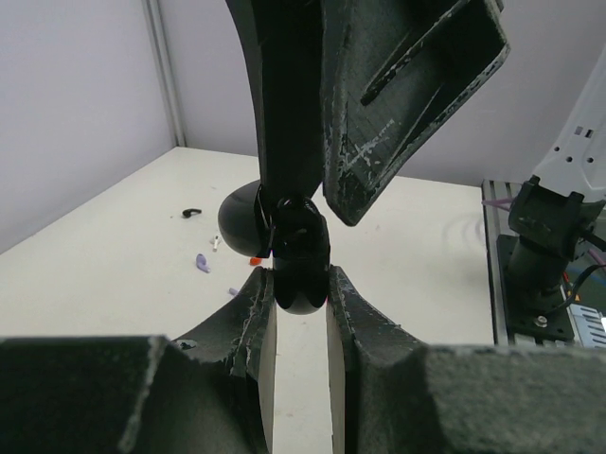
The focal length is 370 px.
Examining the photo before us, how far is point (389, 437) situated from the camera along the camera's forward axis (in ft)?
0.150

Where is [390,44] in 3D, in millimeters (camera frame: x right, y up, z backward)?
(26, 54, -108)

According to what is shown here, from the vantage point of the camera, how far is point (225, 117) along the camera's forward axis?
873 mm

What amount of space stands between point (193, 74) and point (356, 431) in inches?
35.68

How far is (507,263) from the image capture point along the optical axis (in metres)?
0.516

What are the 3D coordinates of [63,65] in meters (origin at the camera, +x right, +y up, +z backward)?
(-0.411, 0.283, -0.629)

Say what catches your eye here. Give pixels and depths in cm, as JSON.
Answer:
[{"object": "lavender bud", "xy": [202, 263], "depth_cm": 53.4}, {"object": "round black case", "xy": [300, 284], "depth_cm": 12.4}]

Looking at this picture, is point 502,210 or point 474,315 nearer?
point 474,315

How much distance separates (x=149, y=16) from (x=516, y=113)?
0.765m

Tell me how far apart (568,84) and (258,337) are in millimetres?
767

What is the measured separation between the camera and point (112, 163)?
76.5cm

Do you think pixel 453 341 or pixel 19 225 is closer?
pixel 453 341

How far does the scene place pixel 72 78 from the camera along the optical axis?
0.648 meters

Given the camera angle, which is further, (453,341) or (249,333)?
(453,341)

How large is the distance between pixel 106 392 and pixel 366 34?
0.105 metres

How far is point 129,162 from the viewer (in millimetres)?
810

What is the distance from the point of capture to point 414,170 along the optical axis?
0.796 metres

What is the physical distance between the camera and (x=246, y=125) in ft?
2.844
